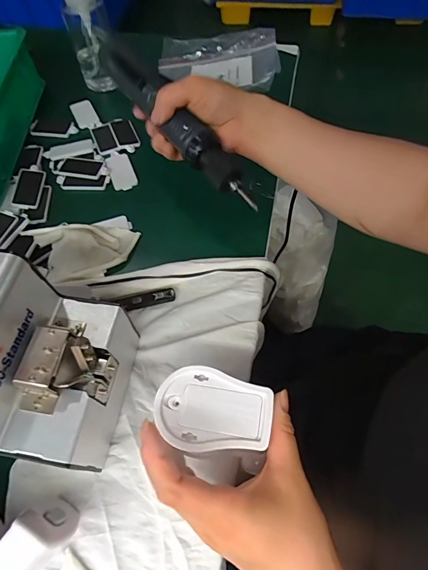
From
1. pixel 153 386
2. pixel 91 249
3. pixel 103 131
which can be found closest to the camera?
pixel 153 386

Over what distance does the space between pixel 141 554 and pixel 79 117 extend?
1.832 ft

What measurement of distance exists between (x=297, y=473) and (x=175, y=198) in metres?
0.350

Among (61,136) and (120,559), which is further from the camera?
(61,136)

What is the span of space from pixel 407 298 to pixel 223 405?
1075mm

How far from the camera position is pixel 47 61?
60.6 centimetres

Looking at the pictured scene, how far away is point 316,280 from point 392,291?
378 millimetres

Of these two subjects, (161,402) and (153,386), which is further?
(153,386)

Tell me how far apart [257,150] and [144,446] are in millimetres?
297

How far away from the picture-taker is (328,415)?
62.0 centimetres

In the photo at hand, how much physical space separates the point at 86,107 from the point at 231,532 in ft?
1.895

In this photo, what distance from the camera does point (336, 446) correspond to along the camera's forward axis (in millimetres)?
607

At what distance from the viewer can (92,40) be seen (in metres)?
0.538

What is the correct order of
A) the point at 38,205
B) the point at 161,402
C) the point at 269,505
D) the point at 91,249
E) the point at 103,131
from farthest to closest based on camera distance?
the point at 103,131 > the point at 38,205 > the point at 91,249 > the point at 161,402 > the point at 269,505

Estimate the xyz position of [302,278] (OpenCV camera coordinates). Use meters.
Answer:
(0.228, -0.016, 0.922)

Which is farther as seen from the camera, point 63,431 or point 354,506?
point 354,506

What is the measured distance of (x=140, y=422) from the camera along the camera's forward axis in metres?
0.332

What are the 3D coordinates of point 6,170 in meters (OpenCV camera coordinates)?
(-0.276, -0.152, 0.476)

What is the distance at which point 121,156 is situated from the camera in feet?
1.640

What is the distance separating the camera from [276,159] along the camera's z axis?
0.369 metres

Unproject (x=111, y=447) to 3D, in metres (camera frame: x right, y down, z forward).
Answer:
(-0.092, 0.146, 0.321)

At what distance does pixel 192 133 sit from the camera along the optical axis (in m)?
0.361

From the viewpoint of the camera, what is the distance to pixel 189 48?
0.614 m
